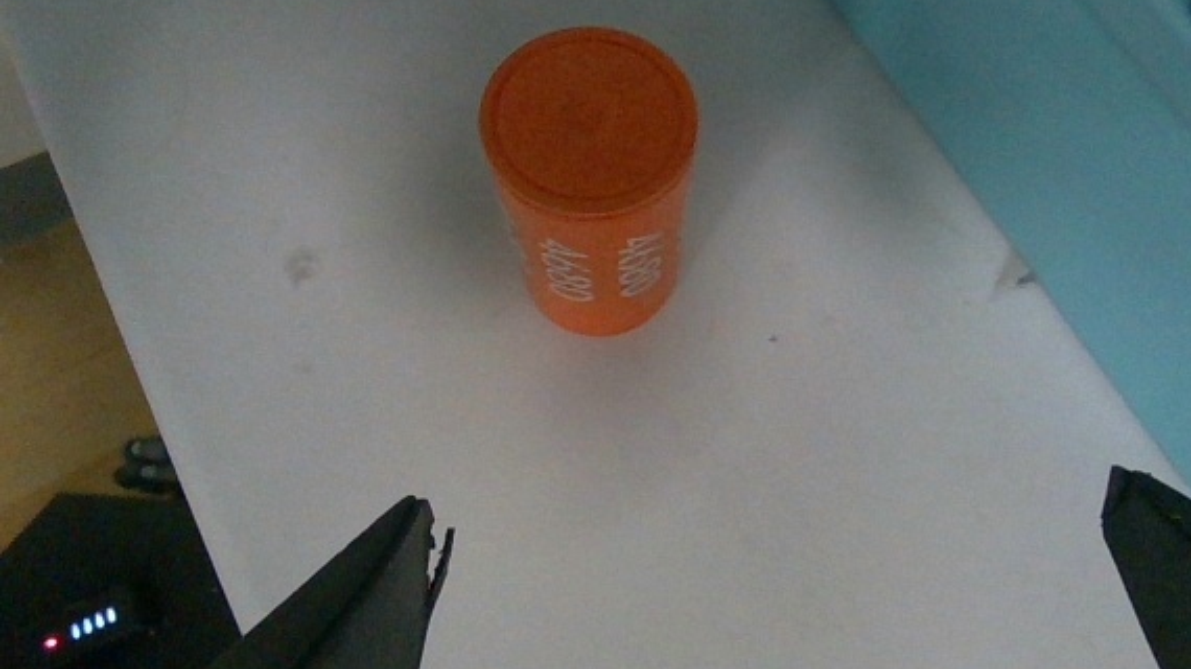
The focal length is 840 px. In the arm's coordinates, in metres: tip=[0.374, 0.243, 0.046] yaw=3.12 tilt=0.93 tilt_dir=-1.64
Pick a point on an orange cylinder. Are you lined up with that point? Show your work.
Orange cylinder: at (588, 118)
Going straight down, the gripper lands at: (662, 593)
Error right in the picture ≈ -0.023 m
Error up in the picture ≈ 0.085 m
Picture right, in the arm's axes = (cos(yaw), sin(yaw)) = (cos(3.12), sin(3.12)) = (-1.000, 0.022)
Picture up, in the arm's axes = (-sin(yaw), cos(yaw)) = (-0.022, -1.000)
Move = error right × picture right + error up × picture up = -0.023 × (-1.000, 0.022) + 0.085 × (-0.022, -1.000) = (0.021, -0.086) m
Goal = tip + move = (0.374, 0.243) + (0.021, -0.086) = (0.395, 0.157) m
Distance to move = √(0.021² + (-0.086)²) = 0.089 m
Lined up (within 0.02 m)? 0.089 ≥ 0.02, so no
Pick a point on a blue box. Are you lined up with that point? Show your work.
Blue box: at (1029, 15)
Going straight down, the gripper lands at: (662, 593)
Error right in the picture ≈ 0.078 m
Error up in the picture ≈ 0.124 m
Picture right, in the arm's axes = (cos(yaw), sin(yaw)) = (cos(3.12), sin(3.12)) = (-1.000, 0.022)
Picture up, in the arm's axes = (-sin(yaw), cos(yaw)) = (-0.022, -1.000)
Move = error right × picture right + error up × picture up = 0.078 × (-1.000, 0.022) + 0.124 × (-0.022, -1.000) = (-0.081, -0.122) m
Goal = tip + move = (0.374, 0.243) + (-0.081, -0.122) = (0.293, 0.121) m
Distance to move = √((-0.081)² + (-0.122)²) = 0.146 m
Lined up (within 0.02 m)? 0.146 ≥ 0.02, so no
